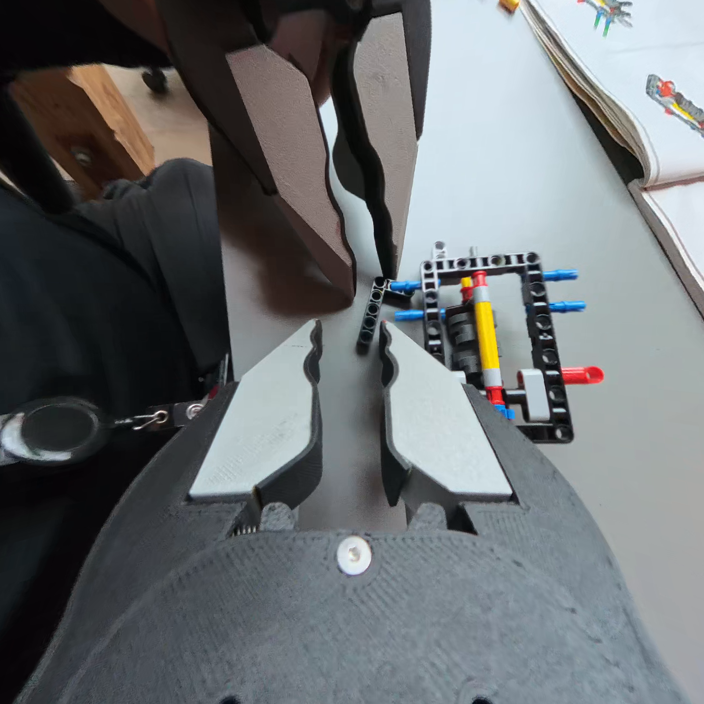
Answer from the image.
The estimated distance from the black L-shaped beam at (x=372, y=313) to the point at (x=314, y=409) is 8.3 centimetres.
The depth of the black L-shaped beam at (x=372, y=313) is 15.7 centimetres.
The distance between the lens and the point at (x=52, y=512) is 12.6 centimetres.
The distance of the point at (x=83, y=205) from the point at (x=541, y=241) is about 39.8 centimetres.
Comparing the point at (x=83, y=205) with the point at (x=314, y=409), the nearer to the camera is the point at (x=314, y=409).
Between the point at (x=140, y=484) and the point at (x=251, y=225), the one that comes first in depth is the point at (x=140, y=484).
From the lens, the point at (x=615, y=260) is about 18.9 centimetres away.
